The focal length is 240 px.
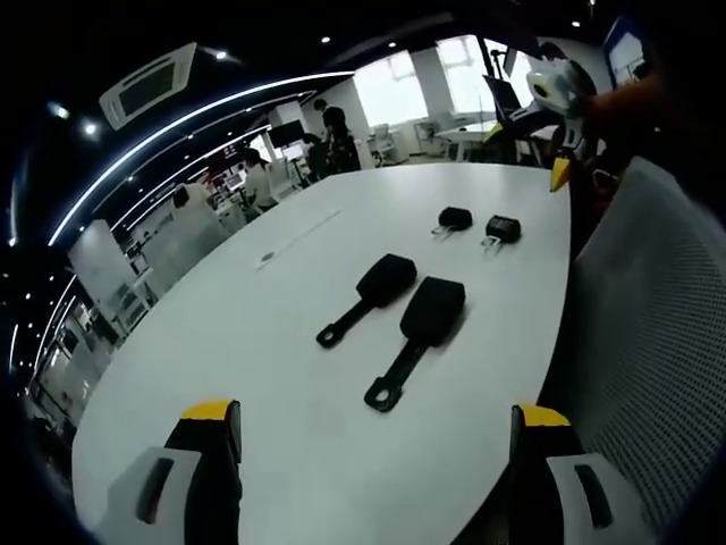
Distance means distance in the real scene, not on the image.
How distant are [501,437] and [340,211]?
0.607m

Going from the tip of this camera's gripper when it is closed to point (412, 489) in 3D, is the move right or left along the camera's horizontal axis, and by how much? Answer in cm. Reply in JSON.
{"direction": "right", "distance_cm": 2.8}

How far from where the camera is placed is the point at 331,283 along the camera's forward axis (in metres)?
0.375

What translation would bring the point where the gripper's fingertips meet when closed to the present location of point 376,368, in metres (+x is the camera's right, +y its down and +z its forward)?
(0.000, 0.025, 0.122)

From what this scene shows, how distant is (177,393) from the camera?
27.9cm

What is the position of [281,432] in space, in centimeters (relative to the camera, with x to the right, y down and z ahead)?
(-9.3, 15.0, 20.4)

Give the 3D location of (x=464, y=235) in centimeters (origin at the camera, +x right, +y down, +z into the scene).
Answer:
(15.2, -8.5, 36.9)

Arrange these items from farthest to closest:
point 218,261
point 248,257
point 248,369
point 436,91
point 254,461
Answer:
point 436,91, point 218,261, point 248,257, point 248,369, point 254,461

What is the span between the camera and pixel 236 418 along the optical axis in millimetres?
86

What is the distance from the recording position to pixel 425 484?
0.447ft

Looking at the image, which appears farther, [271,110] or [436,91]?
[271,110]

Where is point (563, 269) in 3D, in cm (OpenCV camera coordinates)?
(25.5, -2.3, 24.7)

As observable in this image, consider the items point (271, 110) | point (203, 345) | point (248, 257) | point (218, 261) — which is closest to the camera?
point (203, 345)

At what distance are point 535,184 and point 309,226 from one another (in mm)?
607

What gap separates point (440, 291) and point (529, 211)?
0.298 metres

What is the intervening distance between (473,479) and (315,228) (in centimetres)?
58.6

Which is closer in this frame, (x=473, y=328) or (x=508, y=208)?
(x=473, y=328)

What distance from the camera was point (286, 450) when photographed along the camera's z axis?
187mm

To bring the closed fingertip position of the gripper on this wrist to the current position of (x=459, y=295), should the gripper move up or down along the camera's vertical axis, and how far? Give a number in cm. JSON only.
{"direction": "up", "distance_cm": 4.9}

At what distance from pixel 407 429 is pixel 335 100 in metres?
6.159

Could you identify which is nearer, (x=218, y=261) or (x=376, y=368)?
(x=376, y=368)

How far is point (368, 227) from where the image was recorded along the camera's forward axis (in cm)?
49.4

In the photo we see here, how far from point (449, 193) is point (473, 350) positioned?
1.401 feet

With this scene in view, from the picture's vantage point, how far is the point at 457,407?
180 millimetres

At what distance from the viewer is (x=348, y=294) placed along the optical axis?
1.120 feet

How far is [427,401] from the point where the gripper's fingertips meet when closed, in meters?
0.100

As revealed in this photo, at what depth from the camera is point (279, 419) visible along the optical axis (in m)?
0.216
